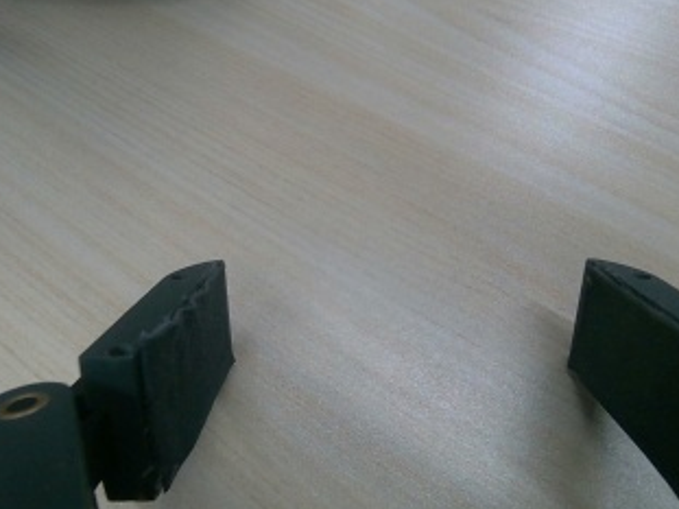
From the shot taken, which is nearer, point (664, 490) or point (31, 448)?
point (31, 448)

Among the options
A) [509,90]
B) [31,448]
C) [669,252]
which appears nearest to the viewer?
[31,448]

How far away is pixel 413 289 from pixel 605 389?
0.159 ft

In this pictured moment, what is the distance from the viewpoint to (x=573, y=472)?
0.10 m

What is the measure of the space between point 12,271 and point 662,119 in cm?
18.8

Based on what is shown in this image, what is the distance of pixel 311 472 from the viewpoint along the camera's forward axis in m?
0.10

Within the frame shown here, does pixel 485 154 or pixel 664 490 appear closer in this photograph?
pixel 664 490

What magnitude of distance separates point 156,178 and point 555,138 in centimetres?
11.6

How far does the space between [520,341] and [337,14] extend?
129mm

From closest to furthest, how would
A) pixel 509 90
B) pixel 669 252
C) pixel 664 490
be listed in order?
pixel 664 490 < pixel 669 252 < pixel 509 90

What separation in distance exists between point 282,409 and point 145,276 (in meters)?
0.05

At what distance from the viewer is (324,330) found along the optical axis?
0.369ft

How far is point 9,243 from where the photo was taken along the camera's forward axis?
0.416 feet

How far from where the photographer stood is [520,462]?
0.319 feet

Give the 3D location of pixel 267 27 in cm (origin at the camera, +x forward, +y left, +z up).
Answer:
(16.6, 2.5, 7.9)

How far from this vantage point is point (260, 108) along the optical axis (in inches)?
5.80

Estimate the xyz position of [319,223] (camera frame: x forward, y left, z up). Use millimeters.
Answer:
(126, 5, 8)

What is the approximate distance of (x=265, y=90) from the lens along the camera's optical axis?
5.93 inches

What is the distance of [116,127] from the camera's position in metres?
0.14

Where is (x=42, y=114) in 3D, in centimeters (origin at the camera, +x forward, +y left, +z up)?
(14.9, 9.1, 4.3)

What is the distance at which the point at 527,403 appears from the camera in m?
0.10

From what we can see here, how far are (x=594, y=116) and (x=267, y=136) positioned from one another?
3.93 inches
